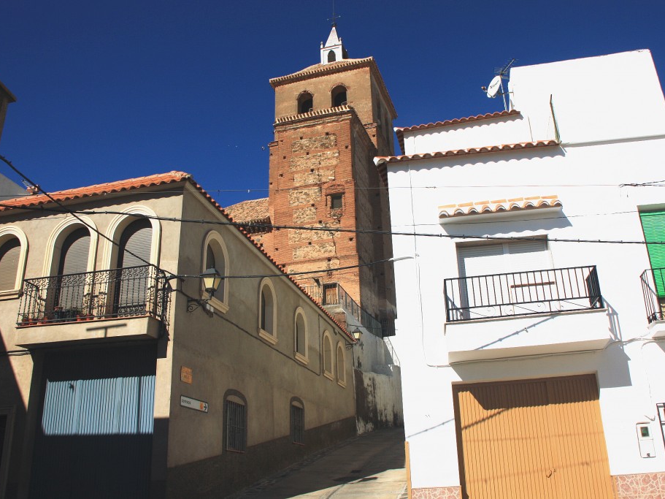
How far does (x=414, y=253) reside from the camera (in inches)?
419

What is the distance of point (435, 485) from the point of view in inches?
371

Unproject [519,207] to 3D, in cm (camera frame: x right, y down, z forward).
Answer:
(319, -71, 1036)

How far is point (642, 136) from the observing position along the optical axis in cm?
1086

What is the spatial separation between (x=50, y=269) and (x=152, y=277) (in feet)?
8.59

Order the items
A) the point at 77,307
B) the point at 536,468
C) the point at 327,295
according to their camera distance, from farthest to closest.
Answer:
the point at 327,295
the point at 77,307
the point at 536,468

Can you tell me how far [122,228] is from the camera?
39.0 feet

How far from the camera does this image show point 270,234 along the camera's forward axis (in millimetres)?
36232

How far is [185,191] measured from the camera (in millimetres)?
11618

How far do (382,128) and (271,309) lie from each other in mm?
29736

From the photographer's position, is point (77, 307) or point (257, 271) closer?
point (77, 307)

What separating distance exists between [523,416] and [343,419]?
522 inches

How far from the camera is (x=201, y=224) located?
12.5m

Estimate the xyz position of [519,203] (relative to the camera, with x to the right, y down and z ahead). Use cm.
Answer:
(321, -79, 1045)

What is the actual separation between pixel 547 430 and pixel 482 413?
3.35 feet

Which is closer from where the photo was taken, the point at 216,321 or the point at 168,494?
the point at 168,494

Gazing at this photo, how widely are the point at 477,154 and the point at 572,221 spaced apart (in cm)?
208

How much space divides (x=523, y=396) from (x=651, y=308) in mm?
2454

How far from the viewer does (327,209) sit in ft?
114

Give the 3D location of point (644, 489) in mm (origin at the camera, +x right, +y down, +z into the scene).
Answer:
(4625, 3563, 8995)

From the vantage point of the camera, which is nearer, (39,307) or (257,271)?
(39,307)

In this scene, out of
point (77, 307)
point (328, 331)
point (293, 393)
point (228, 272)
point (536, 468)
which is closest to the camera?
point (536, 468)

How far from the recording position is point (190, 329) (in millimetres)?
11367
